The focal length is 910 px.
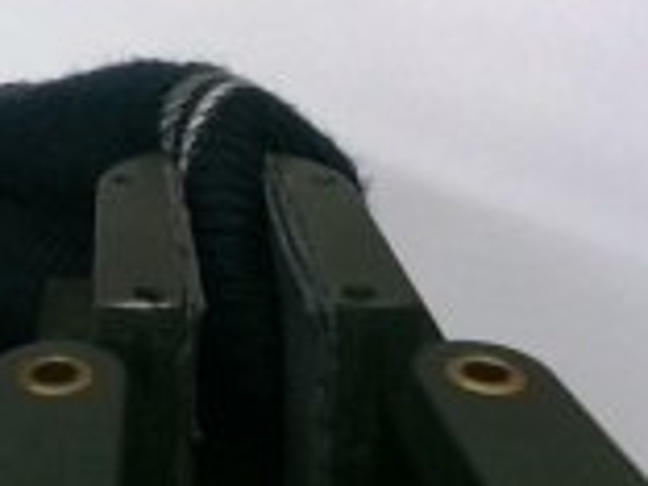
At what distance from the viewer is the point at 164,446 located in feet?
0.264

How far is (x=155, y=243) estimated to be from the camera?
8.6 cm

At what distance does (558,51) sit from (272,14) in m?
0.096

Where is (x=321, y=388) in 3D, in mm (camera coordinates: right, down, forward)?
(-1, 13, 82)

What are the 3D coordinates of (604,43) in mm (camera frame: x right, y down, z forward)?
(89, -66, 313)

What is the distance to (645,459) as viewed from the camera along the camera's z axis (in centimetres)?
23.7

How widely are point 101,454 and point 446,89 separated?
0.838ft

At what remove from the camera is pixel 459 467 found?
6.6cm

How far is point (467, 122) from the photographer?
0.294 m

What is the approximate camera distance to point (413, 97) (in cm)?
30.0

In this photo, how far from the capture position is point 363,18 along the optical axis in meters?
0.320

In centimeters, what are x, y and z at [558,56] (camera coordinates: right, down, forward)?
(7.4, -6.1, 31.0)

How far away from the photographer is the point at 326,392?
3.20 inches

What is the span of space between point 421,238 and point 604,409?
63mm

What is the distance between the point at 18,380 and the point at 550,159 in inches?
9.42

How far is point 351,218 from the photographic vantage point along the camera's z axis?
94 millimetres
